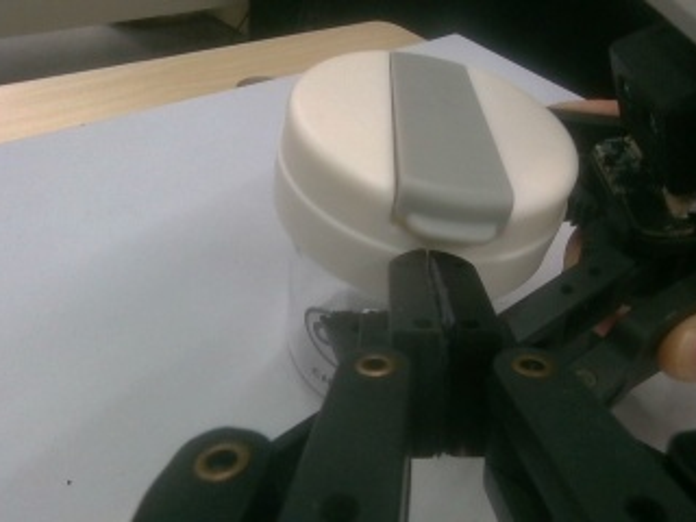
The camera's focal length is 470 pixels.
> how much further back is the spot at pixel <18, 46> compared to the spot at pixel <57, 172>
In cm, please.
140.5
> If you measured from the camera, would the spot at pixel <79, 162> or the spot at pixel <309, 107> be closer?
spot at pixel <309, 107>
> What's farther from the viewpoint: the spot at pixel <218, 266> or the spot at pixel <560, 246>?
spot at pixel <560, 246>
> Camera distance of the spot at pixel <290, 394>? In cm, please.
18.8
> How much is the distance from the spot at pixel <18, 46> to the spot at pixel <218, 266>? In cm, please.
192.2
